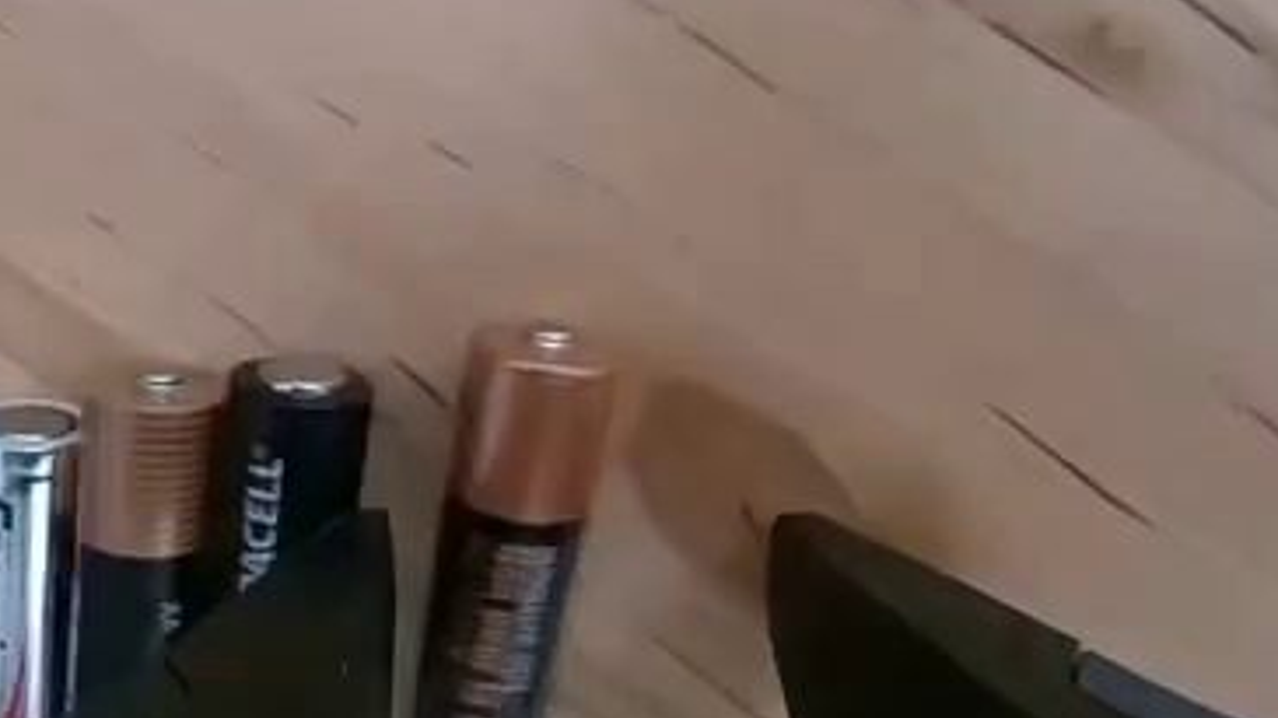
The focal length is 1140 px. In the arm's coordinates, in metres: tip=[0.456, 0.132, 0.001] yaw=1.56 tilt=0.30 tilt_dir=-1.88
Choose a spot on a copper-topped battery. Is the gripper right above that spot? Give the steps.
Copper-topped battery: pixel (537, 373)
Where the gripper would land: (612, 536)
Error right in the picture ~ -0.005 m
Error up in the picture ~ 0.019 m
Picture right, in the arm's axes = (cos(yaw), sin(yaw)) = (cos(1.56), sin(1.56)) = (0.011, 1.000)
Picture up, in the arm's axes = (-sin(yaw), cos(yaw)) = (-1.000, 0.011)
Move = error right * picture right + error up * picture up = -0.005 * (0.011, 1.000) + 0.019 * (-1.000, 0.011) = (-0.019, -0.005) m
Goal = tip + move = (0.456, 0.132) + (-0.019, -0.005) = (0.437, 0.127) m
Distance to move = sqrt((-0.019)**2 + (-0.005)**2) = 0.01965 m
Lined up (within 0.02 m)? 0.01965 < 0.02, so yes
